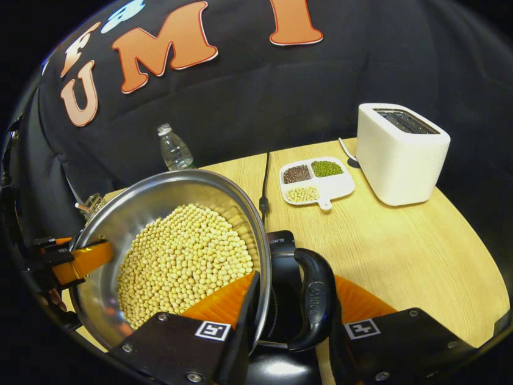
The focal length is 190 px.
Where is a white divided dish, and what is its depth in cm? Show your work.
Position in the image: (333, 186)
Edges: (281, 192), (351, 177)
Span in pixels = √((351 - 281)² + (192 - 177)²) = 72 px
Real span ≈ 15.6 cm
Distance = focal length · real span / span in pixels = 190 · 15.6 / 72 = 41.2 cm
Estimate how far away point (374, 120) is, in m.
0.30
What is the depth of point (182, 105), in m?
0.46
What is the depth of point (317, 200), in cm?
36.0
